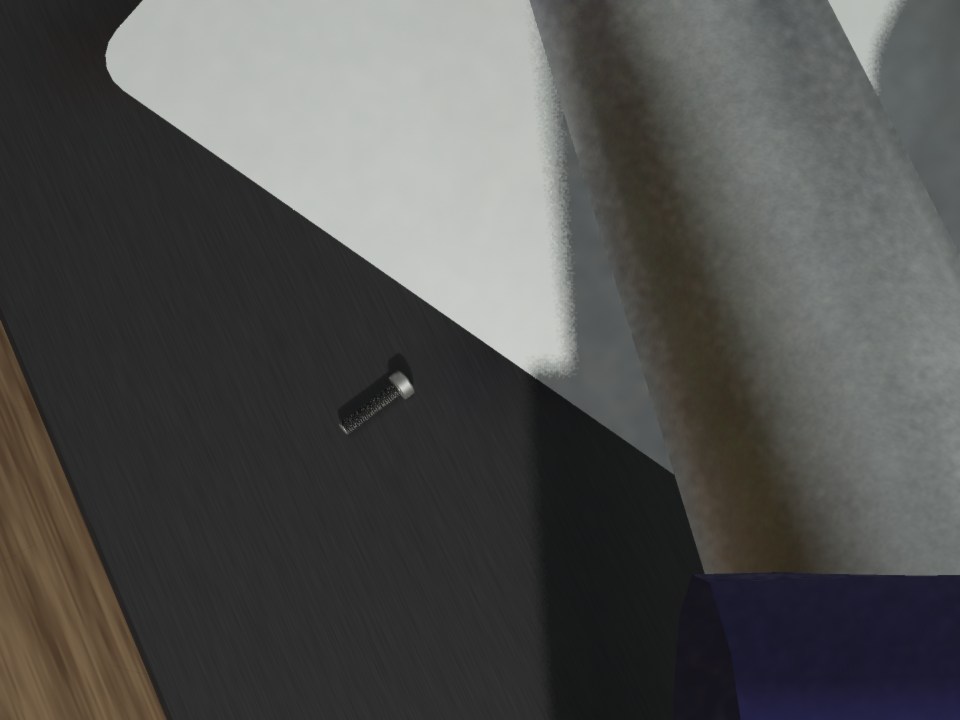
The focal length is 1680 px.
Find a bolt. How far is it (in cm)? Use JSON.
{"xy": [379, 401], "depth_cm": 56.3}
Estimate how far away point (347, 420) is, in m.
0.56
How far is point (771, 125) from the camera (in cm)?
28.7
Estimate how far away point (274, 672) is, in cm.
54.3
